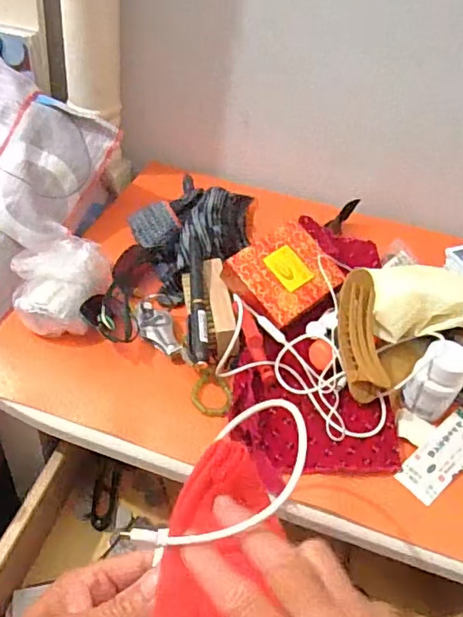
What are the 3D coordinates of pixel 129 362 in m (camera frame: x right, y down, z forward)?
(-0.086, 0.046, 0.449)

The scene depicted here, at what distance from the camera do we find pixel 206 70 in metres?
0.633

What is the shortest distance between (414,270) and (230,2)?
0.351 meters

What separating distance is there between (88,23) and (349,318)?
41.8 centimetres

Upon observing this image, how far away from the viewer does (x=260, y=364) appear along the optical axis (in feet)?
1.393

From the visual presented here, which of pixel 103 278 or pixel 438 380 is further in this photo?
pixel 103 278

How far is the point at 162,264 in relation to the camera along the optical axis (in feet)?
1.749

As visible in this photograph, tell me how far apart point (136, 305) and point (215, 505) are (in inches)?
9.27

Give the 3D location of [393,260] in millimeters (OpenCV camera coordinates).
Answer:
(156, -46, 537)

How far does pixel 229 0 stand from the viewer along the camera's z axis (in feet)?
1.910

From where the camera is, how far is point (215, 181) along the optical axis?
2.097 ft

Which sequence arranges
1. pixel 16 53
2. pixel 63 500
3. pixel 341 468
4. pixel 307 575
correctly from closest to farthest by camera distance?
pixel 307 575 < pixel 341 468 < pixel 63 500 < pixel 16 53

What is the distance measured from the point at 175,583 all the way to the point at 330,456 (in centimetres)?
17.6

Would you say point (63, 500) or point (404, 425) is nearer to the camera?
point (404, 425)

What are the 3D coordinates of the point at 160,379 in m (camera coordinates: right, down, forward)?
(-0.059, 0.059, 0.440)

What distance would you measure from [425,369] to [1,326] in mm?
348

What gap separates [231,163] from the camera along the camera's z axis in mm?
677

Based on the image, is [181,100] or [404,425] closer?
[404,425]

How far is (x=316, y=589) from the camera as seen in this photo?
0.249 meters

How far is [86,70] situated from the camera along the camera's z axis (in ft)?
1.960

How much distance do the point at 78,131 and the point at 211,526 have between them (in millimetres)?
439

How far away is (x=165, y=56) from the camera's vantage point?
0.639 meters

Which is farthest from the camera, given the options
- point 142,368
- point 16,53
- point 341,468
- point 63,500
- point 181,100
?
point 181,100
